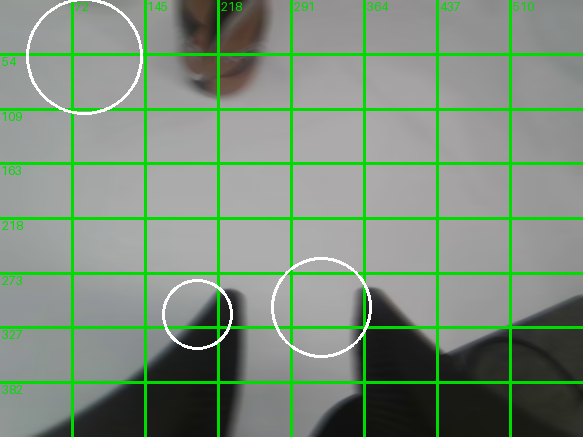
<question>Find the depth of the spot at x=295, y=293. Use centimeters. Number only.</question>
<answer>33.0</answer>
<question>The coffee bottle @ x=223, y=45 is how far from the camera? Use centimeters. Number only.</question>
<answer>27.7</answer>
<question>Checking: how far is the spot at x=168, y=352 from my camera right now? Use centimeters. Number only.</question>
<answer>8.7</answer>
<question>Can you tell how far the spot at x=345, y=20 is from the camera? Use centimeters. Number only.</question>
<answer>38.5</answer>
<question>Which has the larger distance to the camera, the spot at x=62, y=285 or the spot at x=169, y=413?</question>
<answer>spot at x=62, y=285</answer>
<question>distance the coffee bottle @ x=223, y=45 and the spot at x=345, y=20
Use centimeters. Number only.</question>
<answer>15.1</answer>
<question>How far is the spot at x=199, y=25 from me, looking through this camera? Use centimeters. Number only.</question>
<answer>26.5</answer>
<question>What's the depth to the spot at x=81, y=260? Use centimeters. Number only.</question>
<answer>30.4</answer>
